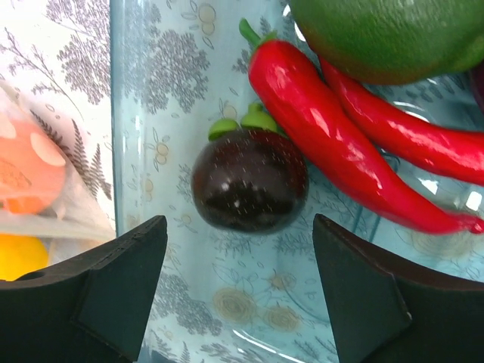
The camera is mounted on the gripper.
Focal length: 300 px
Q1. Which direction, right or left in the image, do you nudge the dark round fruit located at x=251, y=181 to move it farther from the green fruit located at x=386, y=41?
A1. left

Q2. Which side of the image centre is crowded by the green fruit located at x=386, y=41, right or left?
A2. right

